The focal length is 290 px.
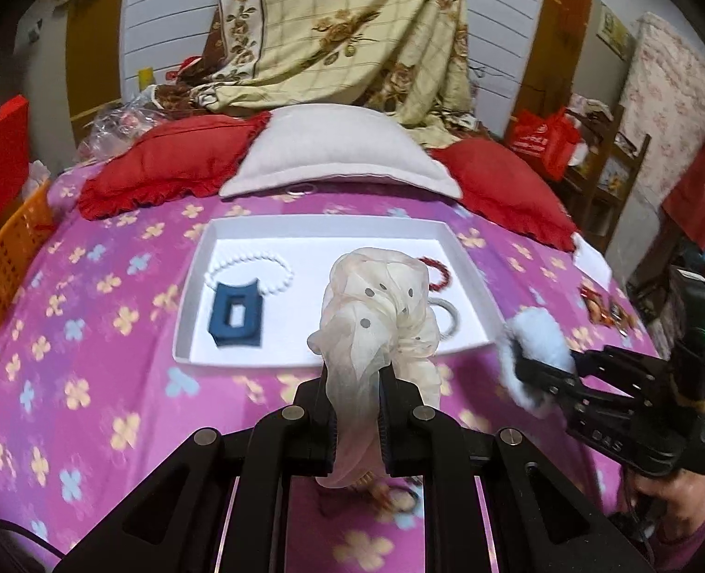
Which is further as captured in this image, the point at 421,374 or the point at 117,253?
the point at 117,253

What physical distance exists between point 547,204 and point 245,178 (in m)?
0.59

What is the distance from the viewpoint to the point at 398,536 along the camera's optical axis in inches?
6.28

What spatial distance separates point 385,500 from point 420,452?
0.17 m

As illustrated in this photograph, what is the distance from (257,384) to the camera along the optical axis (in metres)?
0.24

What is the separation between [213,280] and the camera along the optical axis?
1.018ft

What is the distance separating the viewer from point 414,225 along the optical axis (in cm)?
40.2

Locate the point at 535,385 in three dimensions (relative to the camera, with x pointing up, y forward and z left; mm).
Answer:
(-69, 161, -128)

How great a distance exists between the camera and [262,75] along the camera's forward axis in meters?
0.72

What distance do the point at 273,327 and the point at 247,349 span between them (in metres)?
0.04

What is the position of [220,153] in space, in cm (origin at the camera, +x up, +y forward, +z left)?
(23.9, 43.6, 23.8)

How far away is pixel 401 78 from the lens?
778 millimetres

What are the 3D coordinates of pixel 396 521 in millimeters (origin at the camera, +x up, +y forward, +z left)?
(-187, 169, -35)

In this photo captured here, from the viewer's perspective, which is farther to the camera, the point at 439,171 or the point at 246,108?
the point at 246,108

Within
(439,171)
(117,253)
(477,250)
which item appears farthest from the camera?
(439,171)

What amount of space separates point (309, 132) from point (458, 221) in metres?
0.30

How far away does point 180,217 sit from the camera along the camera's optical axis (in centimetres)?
38.7

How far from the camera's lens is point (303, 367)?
23.4 cm

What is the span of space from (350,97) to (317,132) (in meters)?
0.48

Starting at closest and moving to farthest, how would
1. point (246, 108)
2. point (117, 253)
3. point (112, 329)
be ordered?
point (112, 329), point (117, 253), point (246, 108)

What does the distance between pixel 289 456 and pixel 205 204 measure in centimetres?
45.6

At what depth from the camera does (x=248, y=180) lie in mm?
423

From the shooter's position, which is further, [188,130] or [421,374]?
[188,130]
